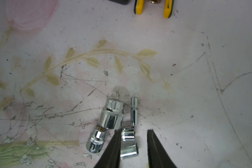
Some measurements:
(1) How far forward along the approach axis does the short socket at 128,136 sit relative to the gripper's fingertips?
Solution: 23 millimeters.
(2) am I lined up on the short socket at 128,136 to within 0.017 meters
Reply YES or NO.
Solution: NO.
